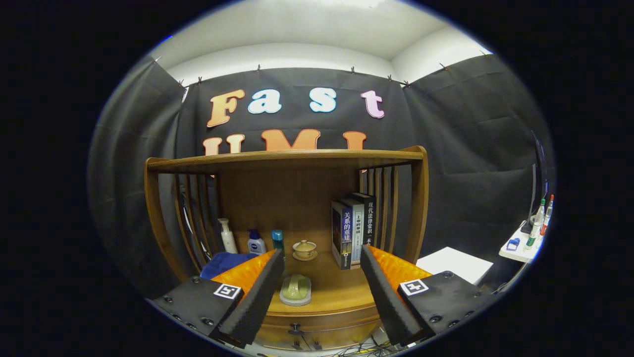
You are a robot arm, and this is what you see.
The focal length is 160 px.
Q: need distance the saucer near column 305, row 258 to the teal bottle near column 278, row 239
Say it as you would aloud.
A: twelve centimetres
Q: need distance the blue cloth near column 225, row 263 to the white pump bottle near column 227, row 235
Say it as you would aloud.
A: thirteen centimetres
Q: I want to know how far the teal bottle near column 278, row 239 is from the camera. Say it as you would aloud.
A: forty-nine centimetres
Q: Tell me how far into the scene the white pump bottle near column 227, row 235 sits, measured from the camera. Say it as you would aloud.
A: forty-seven centimetres
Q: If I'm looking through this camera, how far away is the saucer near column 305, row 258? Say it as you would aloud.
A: fifty-one centimetres
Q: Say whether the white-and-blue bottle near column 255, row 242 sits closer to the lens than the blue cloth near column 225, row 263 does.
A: no
